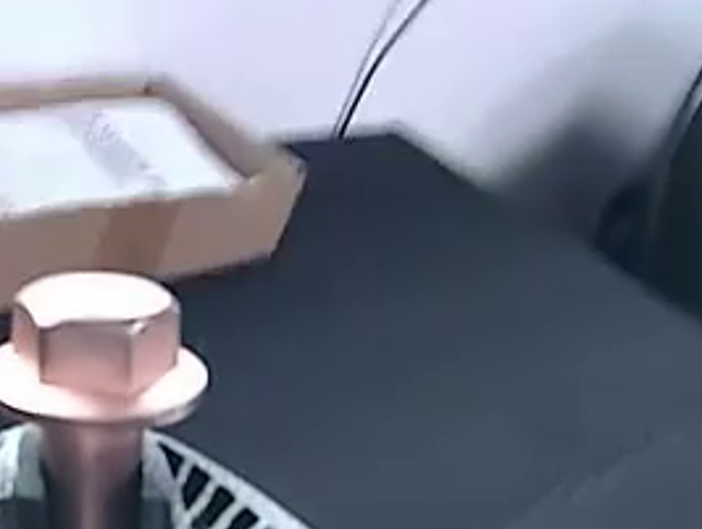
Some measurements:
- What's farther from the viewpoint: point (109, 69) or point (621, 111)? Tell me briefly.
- point (621, 111)
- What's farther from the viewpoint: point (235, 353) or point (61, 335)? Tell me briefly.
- point (235, 353)
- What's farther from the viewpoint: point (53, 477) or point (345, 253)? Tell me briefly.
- point (345, 253)
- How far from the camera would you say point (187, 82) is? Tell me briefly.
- It's about 69.0 cm away.
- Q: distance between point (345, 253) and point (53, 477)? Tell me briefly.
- That's roughly 58.6 cm.
